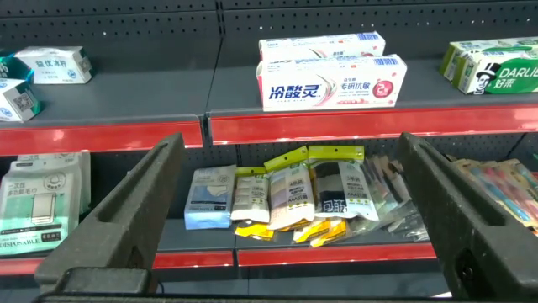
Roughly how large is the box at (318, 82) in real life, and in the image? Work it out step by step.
True size ~ 18.2 cm
Edges: (259, 85), (403, 80)
Size in the image = sqrt((403 - 259)**2 + (85 - 80)**2) = 144 px
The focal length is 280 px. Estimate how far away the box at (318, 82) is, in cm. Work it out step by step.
Distance = focal length * true size / size in the image = 280 * 18.2 / 144 = 35.4 cm
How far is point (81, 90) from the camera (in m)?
0.448
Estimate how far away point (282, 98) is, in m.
0.358
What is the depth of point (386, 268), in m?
0.912
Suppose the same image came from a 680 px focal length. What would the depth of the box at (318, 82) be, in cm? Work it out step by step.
Distance = focal length * true size / size in the image = 680 * 18.2 / 144 = 85.9 cm
